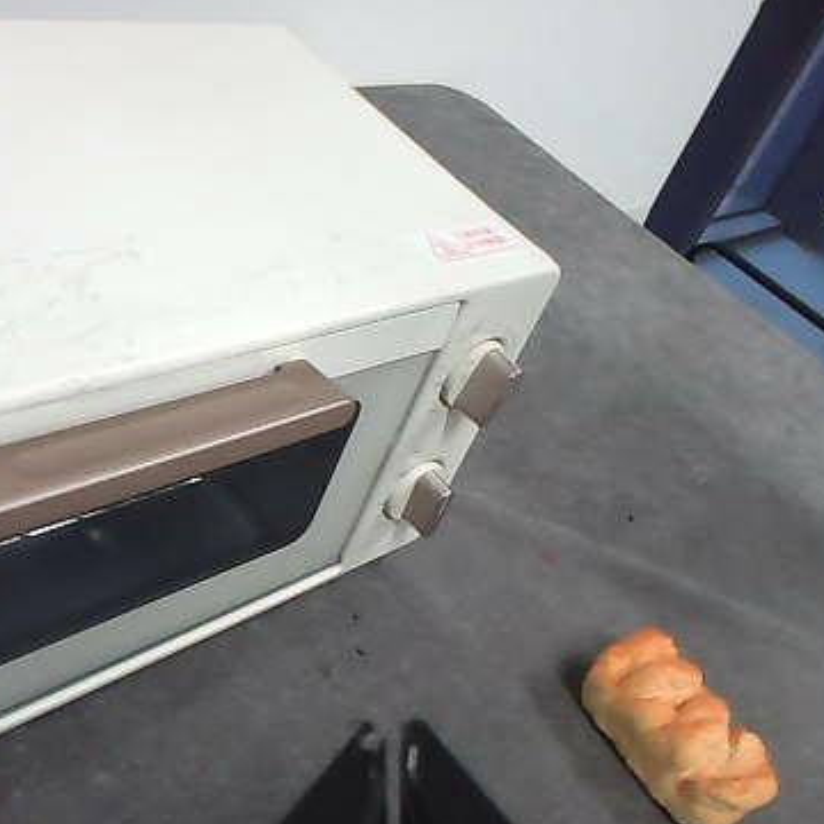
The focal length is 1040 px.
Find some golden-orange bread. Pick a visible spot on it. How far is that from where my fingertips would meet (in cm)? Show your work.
Where the fingertips would meet: pixel (403, 754), depth ≈ 12.3 cm
Golden-orange bread: pixel (680, 726), depth ≈ 50.7 cm
Forward = object depth − fingertip depth = 50.7 − 12.3 = 38.4 cm
Right of the fingertips ≈ 13.8 cm
Down from the fingertips ≈ 7.8 cm
Straight-line distance = √(forward² + right² + down²) = √(38.4² + 13.8² + 7.8²) = 41.5 cm
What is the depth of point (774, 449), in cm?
81.9
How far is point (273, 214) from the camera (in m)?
0.385
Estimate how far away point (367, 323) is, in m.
0.366
